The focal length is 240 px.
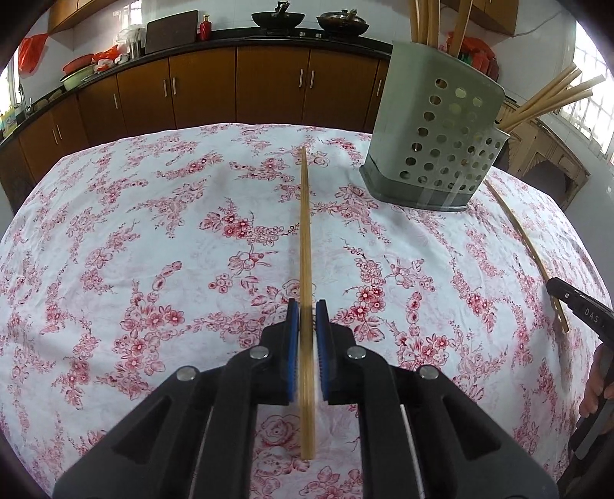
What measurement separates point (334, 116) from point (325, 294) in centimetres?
135.2

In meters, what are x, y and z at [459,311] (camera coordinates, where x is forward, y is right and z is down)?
(0.140, 0.111, 0.044)

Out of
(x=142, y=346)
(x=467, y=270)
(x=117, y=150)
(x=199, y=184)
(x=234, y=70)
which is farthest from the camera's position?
(x=234, y=70)

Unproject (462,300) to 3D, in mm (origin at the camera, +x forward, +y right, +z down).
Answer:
(146, 118, 38)

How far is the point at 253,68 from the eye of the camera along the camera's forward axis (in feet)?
3.069

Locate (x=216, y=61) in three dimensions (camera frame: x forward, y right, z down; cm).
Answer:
(86.6, -46.6, -98.0)

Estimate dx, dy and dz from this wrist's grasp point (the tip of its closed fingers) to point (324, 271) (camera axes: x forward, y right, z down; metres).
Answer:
(0.021, 0.012, -0.022)

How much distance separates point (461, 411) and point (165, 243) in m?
0.186

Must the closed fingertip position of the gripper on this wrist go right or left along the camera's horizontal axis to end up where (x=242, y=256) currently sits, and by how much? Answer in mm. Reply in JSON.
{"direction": "left", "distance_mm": 42}

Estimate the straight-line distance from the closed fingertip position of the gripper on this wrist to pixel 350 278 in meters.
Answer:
0.038

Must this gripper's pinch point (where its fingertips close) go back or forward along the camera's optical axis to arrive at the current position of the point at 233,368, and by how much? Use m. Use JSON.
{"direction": "back", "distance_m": 0.065}

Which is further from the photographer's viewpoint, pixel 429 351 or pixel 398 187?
pixel 398 187

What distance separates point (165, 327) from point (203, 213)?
3.69 inches

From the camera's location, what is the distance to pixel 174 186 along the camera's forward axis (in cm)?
19.1

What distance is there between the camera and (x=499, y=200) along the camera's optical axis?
0.264 meters

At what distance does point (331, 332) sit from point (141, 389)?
10.7 cm

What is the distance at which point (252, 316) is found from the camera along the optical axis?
0.413ft

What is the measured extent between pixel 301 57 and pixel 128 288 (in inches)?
51.08

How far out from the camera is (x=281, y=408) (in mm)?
96

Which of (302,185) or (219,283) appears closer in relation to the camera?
(219,283)

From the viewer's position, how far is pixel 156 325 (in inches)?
4.41

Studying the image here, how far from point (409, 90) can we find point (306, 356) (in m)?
0.189

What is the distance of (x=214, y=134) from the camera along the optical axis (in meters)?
0.263

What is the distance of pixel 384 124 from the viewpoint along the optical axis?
177mm

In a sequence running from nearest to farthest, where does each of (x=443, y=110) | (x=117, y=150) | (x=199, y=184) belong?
(x=443, y=110) → (x=199, y=184) → (x=117, y=150)

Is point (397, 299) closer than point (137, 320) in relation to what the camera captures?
No

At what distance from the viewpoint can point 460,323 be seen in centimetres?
13.4
